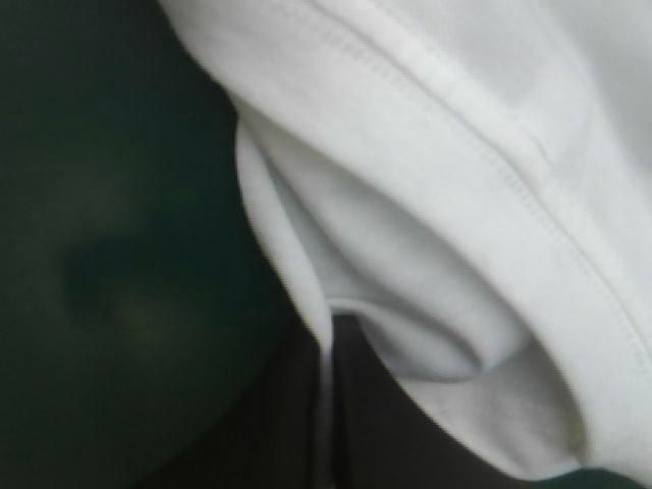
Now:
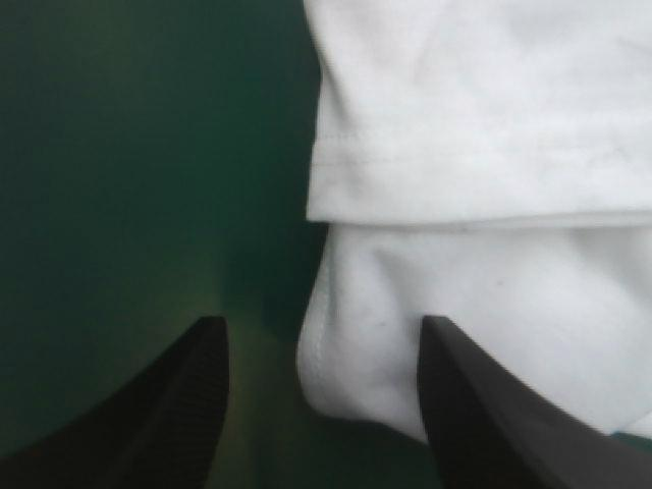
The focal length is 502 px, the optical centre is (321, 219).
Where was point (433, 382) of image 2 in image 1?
on the gripper
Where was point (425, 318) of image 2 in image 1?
on the gripper
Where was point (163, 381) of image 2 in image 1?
on the gripper
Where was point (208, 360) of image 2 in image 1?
on the gripper
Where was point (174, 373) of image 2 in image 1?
on the gripper
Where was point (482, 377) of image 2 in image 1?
on the gripper
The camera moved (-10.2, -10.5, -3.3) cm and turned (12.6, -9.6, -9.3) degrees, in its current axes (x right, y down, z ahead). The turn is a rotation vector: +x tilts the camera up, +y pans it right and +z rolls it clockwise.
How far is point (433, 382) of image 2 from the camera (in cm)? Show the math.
Match in image 1: it moves with the camera, so can't triangulate
Depth by eye ≈ 10.6 cm
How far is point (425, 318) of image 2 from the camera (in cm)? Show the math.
Match in image 1: it moves with the camera, so can't triangulate
Depth by eye ≈ 11.5 cm
